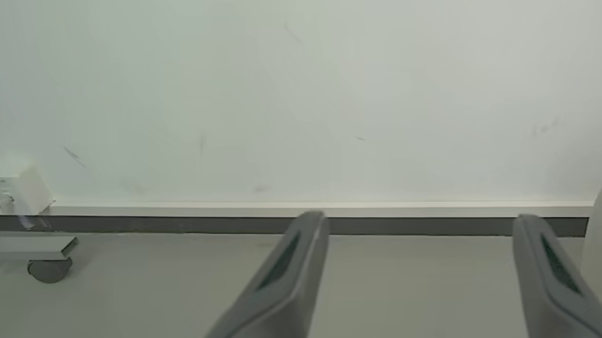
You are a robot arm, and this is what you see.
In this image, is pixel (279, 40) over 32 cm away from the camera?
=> yes
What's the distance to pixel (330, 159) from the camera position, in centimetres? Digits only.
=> 80
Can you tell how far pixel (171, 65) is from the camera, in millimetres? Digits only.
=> 804
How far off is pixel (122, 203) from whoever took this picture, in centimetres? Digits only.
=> 101
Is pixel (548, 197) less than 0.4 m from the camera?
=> no
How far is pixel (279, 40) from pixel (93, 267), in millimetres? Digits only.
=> 561
